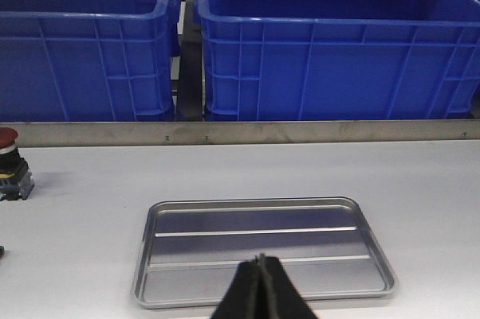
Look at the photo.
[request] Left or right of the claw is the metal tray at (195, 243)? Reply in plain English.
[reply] To reach the metal tray at (195, 243), the hand has to go left.
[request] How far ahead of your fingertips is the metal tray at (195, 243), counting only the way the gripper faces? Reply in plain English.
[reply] Looking down the gripper's axis, the fingertips are behind the metal tray at (195, 243) by 257 mm.
